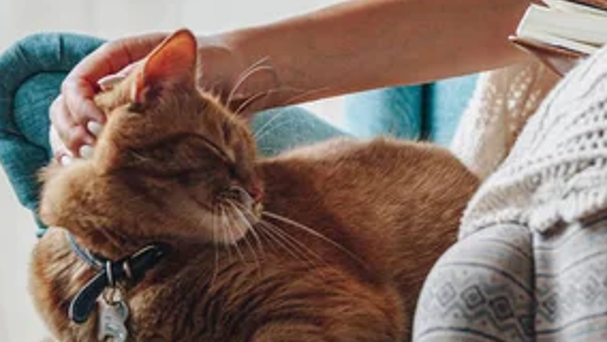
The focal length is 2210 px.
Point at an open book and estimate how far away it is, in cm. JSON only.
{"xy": [601, 22], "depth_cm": 150.5}
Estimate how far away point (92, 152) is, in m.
1.646
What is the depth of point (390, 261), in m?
1.791
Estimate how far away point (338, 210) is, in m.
1.783
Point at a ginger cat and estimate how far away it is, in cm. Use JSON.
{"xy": [231, 266], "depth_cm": 166.3}
